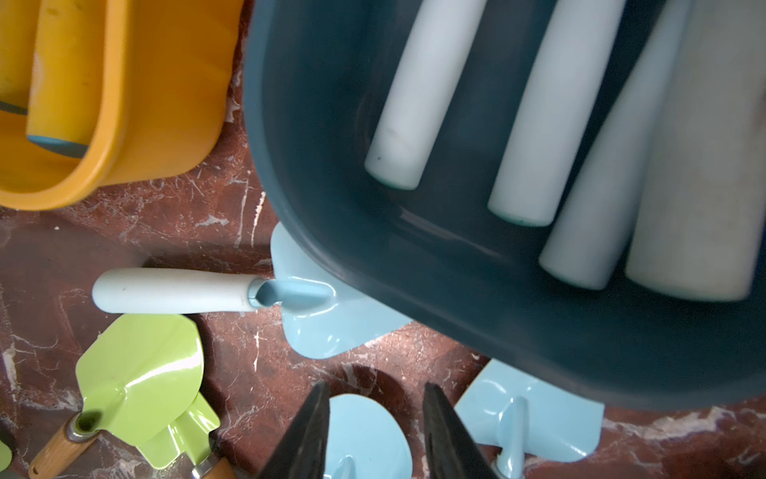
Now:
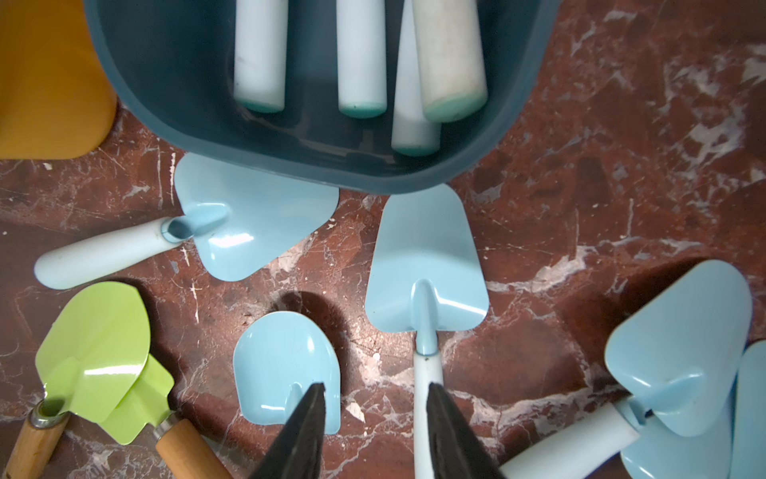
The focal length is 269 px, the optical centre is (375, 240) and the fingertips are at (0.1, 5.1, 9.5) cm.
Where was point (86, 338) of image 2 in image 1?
[133, 363]
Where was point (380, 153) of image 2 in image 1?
[514, 259]
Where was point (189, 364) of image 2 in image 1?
[237, 407]
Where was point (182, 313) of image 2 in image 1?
[240, 358]
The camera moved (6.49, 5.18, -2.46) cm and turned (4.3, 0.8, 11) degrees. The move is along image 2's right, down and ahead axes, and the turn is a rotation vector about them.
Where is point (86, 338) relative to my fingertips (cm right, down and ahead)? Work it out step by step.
In image 1: (133, 363)
Lens distortion: small
Corrected for the turn = (133, 363) rotated by (-4.3, -0.8, -11) degrees = (147, 438)
Disparity in y = 438 − 338 = 100 px
Pixels from centre = 438 − 240 = 198 px
Depth = (focal length × move down − pixels from centre × move ahead) ÷ disparity = (269 × 5.18 − 198 × (-2.46)) ÷ 100 = (1393.42 − (-487.08)) ÷ 100 = 1880.5 ÷ 100 = 18.8 cm
Right of the camera ≈ -20.3 cm
Down from the camera ≈ 6.4 cm
Offset = (right, down, depth) − fingertips = (-20.3, 6.4, 18.8) − (0.1, 5.1, 9.5) = (-20.4, 1.3, 9.3) cm
Between the fingers? no
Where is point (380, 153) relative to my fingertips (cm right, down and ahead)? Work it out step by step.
In image 1: (514, 259)
Lens distortion: small
Corrected for the turn = (514, 259) rotated by (-4.3, -0.8, -11) degrees = (513, 253)
Disparity in x = 513 − 380 = 133 px
Pixels from centre = 513 − 375 = 138 px
Depth = (focal length × move right − pixels from centre × move ahead) ÷ disparity = (269 × 6.49 − 138 × (-2.46)) ÷ 133 = (1745.81 − (-339.48)) ÷ 133 = 2085.29 ÷ 133 = 15.7 cm
Right of the camera ≈ 0.3 cm
Down from the camera ≈ -4.7 cm
Offset = (right, down, depth) − fingertips = (0.3, -4.7, 15.7) − (0.1, 5.1, 9.5) = (0.2, -9.8, 6.2) cm
Between the fingers? no
